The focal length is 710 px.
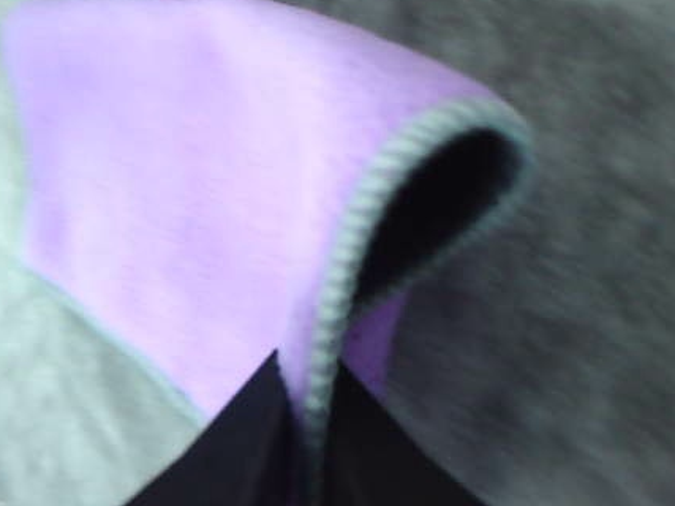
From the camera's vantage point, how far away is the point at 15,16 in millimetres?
262

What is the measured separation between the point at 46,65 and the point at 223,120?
0.111 metres

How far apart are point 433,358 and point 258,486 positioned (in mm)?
62

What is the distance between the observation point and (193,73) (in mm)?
187

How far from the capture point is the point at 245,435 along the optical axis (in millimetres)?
93

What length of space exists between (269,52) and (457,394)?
0.261 ft

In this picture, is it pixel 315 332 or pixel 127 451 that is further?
pixel 127 451

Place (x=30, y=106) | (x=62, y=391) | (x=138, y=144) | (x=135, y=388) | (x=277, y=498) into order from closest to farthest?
(x=277, y=498) → (x=138, y=144) → (x=135, y=388) → (x=30, y=106) → (x=62, y=391)

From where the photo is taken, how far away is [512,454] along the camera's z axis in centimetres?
12.6

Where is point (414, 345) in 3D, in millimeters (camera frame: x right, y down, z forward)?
(15, 18, 141)

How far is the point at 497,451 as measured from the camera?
0.421 ft

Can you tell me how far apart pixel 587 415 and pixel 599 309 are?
17mm

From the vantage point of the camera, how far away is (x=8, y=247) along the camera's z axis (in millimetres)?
343

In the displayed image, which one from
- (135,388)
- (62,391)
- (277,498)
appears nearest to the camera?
(277,498)

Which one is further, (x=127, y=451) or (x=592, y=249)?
(x=127, y=451)

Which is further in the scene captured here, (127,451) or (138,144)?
(127,451)

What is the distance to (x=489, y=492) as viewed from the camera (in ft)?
0.427

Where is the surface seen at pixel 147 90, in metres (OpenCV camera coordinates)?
(-0.056, -0.048, 0.206)

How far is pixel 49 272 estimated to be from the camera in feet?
0.883

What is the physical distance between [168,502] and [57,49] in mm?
209

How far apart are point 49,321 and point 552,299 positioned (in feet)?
0.791

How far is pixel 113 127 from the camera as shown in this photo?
226 millimetres

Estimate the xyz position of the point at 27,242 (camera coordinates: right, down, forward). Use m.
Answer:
(-0.126, -0.004, 0.286)
